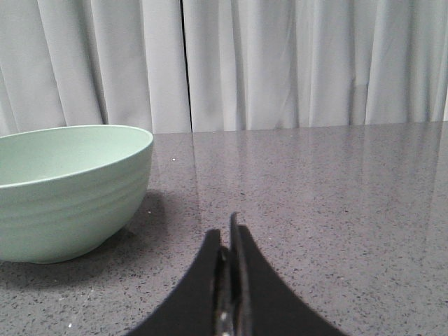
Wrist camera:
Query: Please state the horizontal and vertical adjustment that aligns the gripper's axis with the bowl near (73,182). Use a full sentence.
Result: The sideways and vertical offset from the gripper's axis to the bowl near (73,182) is 11.2 cm left and 3.3 cm down.
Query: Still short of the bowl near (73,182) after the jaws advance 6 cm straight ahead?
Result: yes
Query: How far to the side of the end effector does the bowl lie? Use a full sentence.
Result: Measured sideways from the fingers, the position of the bowl is 11.2 cm left.
